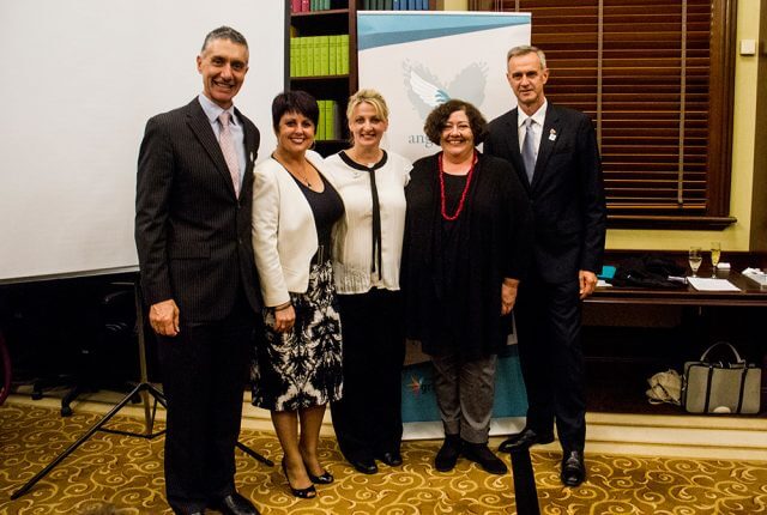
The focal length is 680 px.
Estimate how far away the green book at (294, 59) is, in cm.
403.5
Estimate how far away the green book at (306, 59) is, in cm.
402.0
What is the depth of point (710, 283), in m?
3.21
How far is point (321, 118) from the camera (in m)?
4.03
